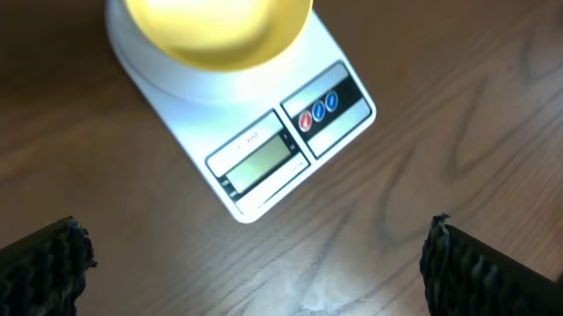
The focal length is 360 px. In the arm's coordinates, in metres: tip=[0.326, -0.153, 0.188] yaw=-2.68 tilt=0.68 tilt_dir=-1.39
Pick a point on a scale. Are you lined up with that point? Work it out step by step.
Scale: at (260, 121)
Going straight down, the gripper lands at: (204, 206)
Error right in the picture ≈ 0.039 m
Error up in the picture ≈ 0.065 m
Picture right, in the arm's axes = (cos(yaw), sin(yaw)) = (cos(-2.68), sin(-2.68)) = (-0.895, -0.445)
Picture up, in the arm's axes = (-sin(yaw), cos(yaw)) = (0.445, -0.895)
Move = error right × picture right + error up × picture up = 0.039 × (-0.895, -0.445) + 0.065 × (0.445, -0.895) = (-0.006, -0.076) m
Target = tip + move = (0.326, -0.153) + (-0.006, -0.076) = (0.320, -0.229) m
Length of the move = √((-0.006)² + (-0.076)²) = 0.076 m
Lined up (within 0.02 m)? 0.076 ≥ 0.02, so no
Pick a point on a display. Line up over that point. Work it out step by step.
Display: at (262, 161)
Going straight down, the gripper lands at: (204, 206)
Error right in the picture ≈ 0.042 m
Error up in the picture ≈ 0.035 m
Picture right, in the arm's axes = (cos(yaw), sin(yaw)) = (cos(-2.68), sin(-2.68)) = (-0.895, -0.445)
Picture up, in the arm's axes = (-sin(yaw), cos(yaw)) = (0.445, -0.895)
Move = error right × picture right + error up × picture up = 0.042 × (-0.895, -0.445) + 0.035 × (0.445, -0.895) = (-0.022, -0.050) m
Target = tip + move = (0.326, -0.153) + (-0.022, -0.050) = (0.304, -0.203) m
Length of the move = √((-0.022)² + (-0.050)²) = 0.055 m
Lined up before moving (within 0.02 m)? 0.055 ≥ 0.02, so no
